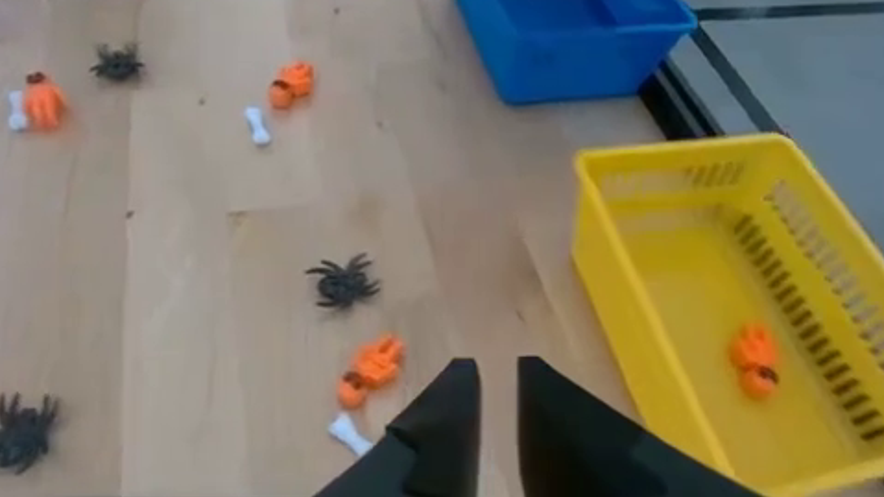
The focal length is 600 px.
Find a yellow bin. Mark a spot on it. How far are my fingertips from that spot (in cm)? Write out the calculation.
Where the fingertips would meet: at (495, 380), depth ≈ 10.9 cm
Yellow bin: at (875, 427), depth ≈ 24.5 cm
Ahead = object depth − fingertip depth = 24.5 − 10.9 = 13.6 cm
Right of the fingertips ≈ 17.0 cm
Down from the fingertips ≈ 4.3 cm
Distance = √(ahead² + right² + down²) = √(13.6² + 17.0² + 4.3²) = 22.2 cm
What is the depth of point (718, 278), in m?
0.302
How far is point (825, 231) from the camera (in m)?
0.263
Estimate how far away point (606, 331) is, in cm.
27.5
